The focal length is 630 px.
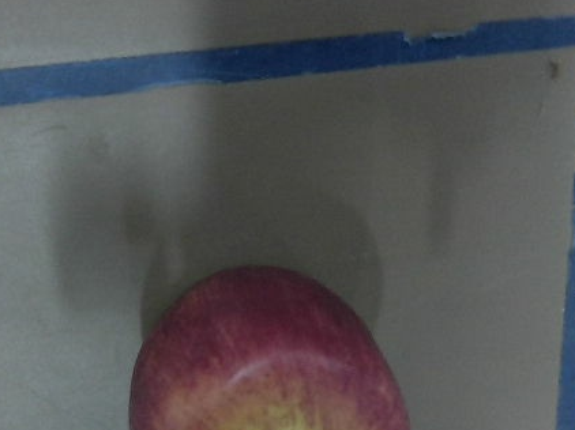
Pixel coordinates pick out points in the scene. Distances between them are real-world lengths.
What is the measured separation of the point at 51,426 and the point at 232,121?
4.58 inches

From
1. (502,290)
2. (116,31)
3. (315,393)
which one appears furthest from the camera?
(502,290)

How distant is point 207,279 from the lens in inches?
7.57

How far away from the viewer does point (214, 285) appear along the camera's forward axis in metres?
0.18

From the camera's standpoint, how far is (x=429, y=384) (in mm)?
228

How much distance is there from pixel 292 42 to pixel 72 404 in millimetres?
134

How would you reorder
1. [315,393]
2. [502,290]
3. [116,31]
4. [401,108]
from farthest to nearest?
[502,290] > [401,108] > [116,31] > [315,393]

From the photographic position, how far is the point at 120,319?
19.7cm

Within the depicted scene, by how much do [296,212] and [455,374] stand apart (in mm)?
87

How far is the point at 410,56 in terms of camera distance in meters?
0.19

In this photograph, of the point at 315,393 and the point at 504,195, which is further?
the point at 504,195

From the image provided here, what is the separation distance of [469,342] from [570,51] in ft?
0.33

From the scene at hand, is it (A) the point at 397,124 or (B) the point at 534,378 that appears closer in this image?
(A) the point at 397,124

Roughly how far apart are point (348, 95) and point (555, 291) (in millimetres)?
105

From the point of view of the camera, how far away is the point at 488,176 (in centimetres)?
21.0

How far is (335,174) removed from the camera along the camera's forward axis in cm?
19.9

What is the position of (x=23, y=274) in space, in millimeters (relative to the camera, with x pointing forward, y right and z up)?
(187, -80, -18)

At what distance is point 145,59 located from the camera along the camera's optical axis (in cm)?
17.7

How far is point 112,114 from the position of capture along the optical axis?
180mm

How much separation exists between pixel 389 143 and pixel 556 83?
2.24 inches

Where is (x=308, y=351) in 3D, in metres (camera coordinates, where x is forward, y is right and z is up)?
(0.152, 0.005, -0.033)

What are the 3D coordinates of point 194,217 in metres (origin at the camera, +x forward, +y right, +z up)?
(0.193, -0.029, -0.001)

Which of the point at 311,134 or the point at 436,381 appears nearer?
the point at 311,134
